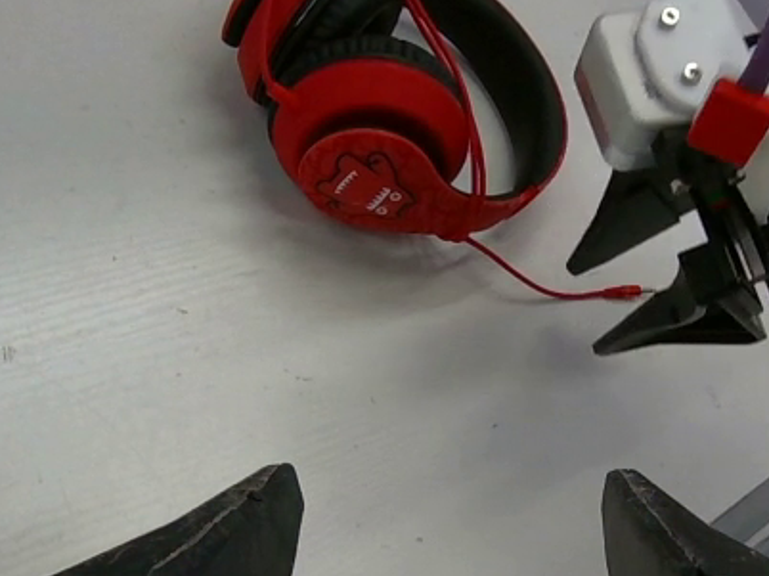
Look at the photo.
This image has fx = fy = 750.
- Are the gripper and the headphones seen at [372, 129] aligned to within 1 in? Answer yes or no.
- No
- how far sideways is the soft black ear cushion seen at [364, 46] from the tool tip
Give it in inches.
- 1.6 in to the left, approximately.
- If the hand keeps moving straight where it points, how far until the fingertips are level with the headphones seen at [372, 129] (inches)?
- 7.7 in forward.
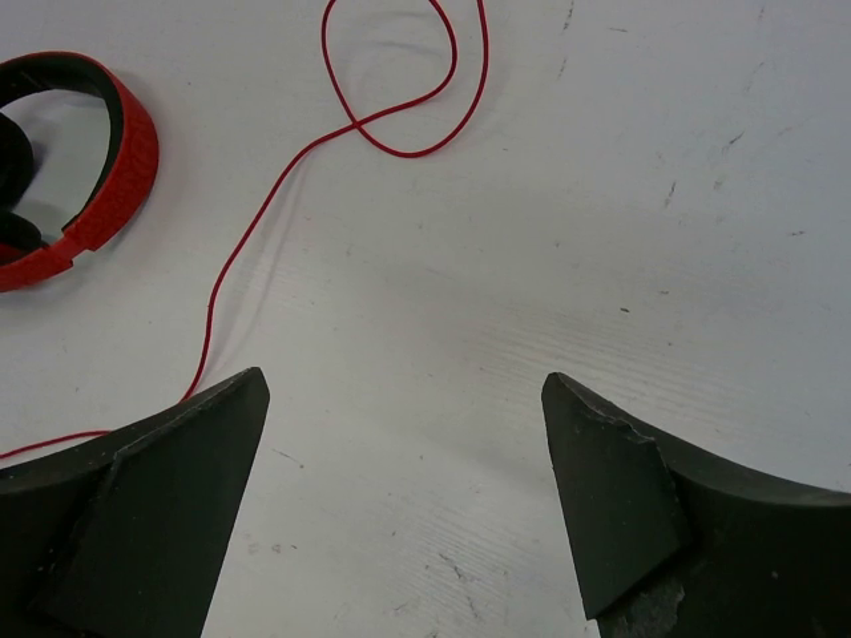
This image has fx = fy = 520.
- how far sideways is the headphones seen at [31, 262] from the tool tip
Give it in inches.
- 10.3 in to the left, approximately.
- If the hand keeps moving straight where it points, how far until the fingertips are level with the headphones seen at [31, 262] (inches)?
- 6.7 in forward.
